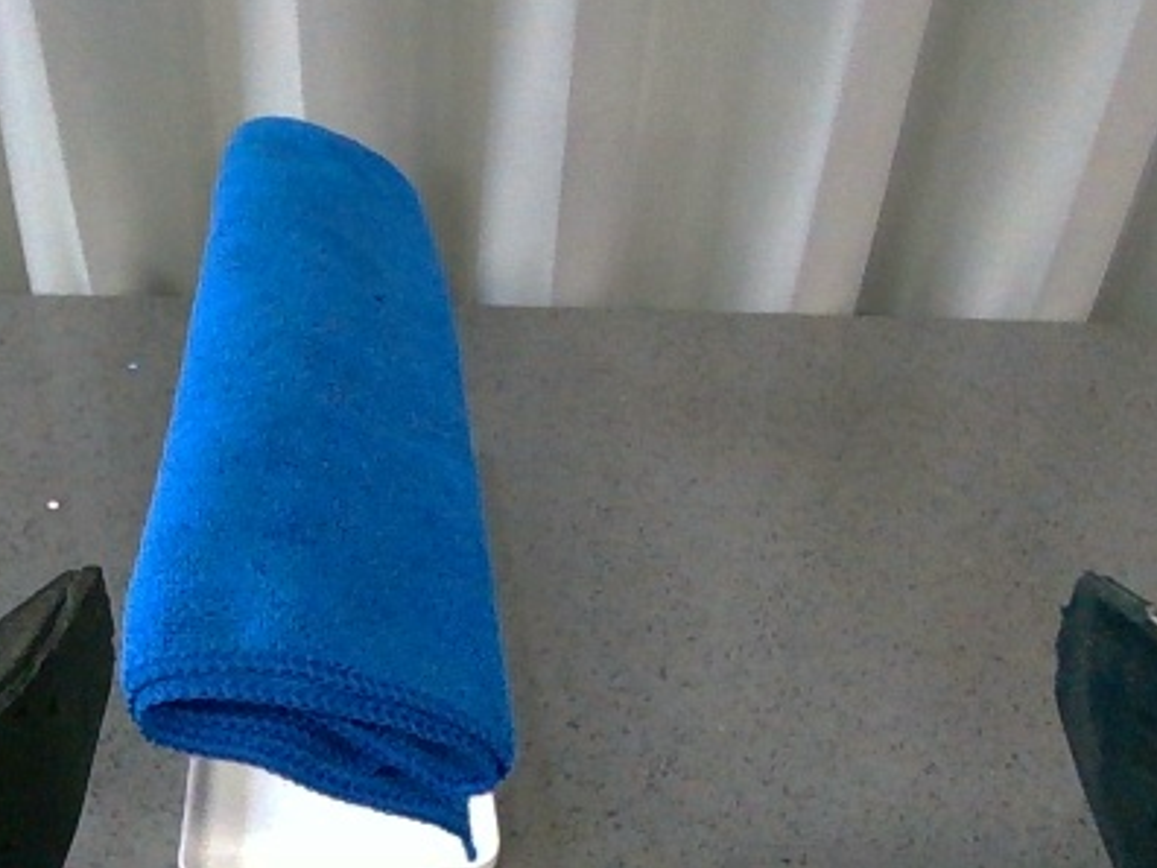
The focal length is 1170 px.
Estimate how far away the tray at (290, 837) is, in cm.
40.1
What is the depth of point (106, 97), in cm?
67.0
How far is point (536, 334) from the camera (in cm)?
71.1
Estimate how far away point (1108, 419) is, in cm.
65.2
